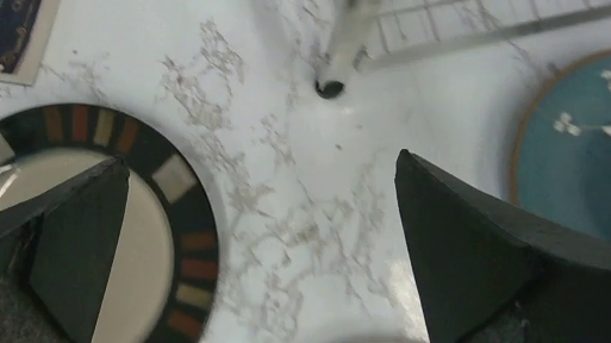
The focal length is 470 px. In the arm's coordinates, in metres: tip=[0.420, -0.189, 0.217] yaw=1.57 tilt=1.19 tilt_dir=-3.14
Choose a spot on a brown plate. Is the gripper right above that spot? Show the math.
Brown plate: pixel (187, 226)
Going straight down, the gripper lands at: (268, 218)
Gap right in the picture ~ -0.056 m
Gap up in the picture ~ -0.007 m
Picture right, in the arm's axes = (cos(yaw), sin(yaw)) = (cos(1.57), sin(1.57)) = (0.001, 1.000)
Picture up, in the arm's axes = (-sin(yaw), cos(yaw)) = (-1.000, 0.001)
Move = gap right * picture right + gap up * picture up = -0.056 * (0.001, 1.000) + (-0.007) * (-1.000, 0.001) = (0.007, -0.056) m
Goal = tip + move = (0.420, -0.189) + (0.007, -0.056) = (0.427, -0.245) m
Distance to move = sqrt(0.007**2 + (-0.056)**2) = 0.056 m
Lined up (within 0.02 m)? 0.056 >= 0.02, so no
